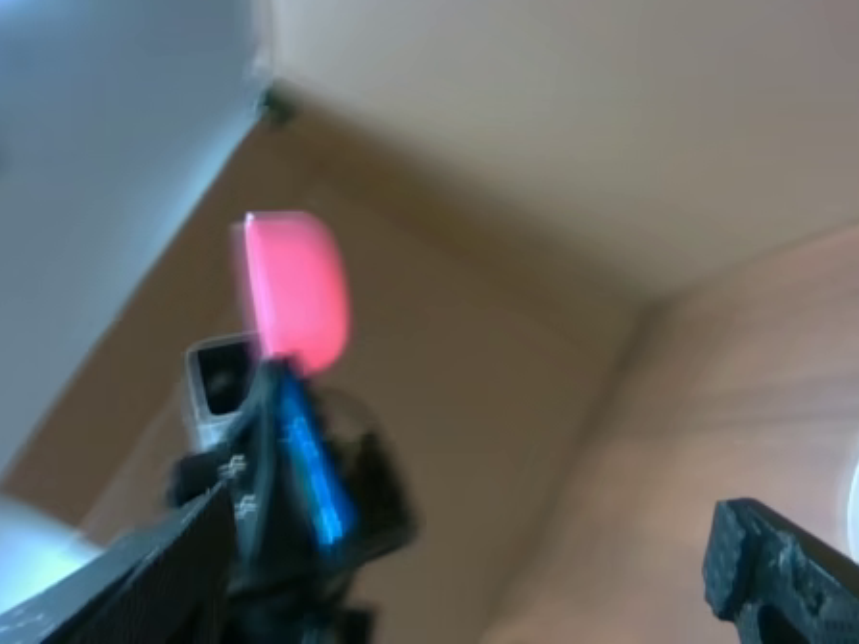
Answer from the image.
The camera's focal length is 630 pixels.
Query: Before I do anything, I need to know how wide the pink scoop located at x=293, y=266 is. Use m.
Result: 0.04 m.
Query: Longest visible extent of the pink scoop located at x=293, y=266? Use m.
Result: 0.07 m.
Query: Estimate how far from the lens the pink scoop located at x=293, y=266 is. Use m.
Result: 0.24 m.
